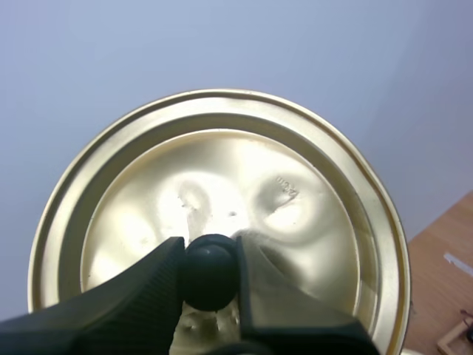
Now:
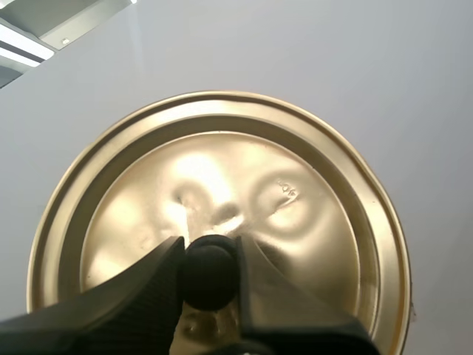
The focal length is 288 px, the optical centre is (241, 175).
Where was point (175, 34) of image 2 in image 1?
out of view
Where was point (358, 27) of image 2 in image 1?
out of view
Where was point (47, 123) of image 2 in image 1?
out of view
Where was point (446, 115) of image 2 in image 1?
out of view
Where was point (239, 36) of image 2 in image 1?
out of view
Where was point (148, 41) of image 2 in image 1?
out of view
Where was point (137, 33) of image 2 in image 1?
out of view
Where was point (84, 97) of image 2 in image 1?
out of view
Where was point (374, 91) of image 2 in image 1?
out of view
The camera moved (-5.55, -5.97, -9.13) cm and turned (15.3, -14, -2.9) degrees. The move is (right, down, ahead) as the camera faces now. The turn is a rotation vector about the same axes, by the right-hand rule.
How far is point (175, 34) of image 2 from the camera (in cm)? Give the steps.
In image 1: out of view, so can't triangulate
Estimated depth ≈ 28.9 cm
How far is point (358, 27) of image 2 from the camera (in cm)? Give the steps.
In image 1: out of view, so can't triangulate
Estimated depth ≈ 26.9 cm
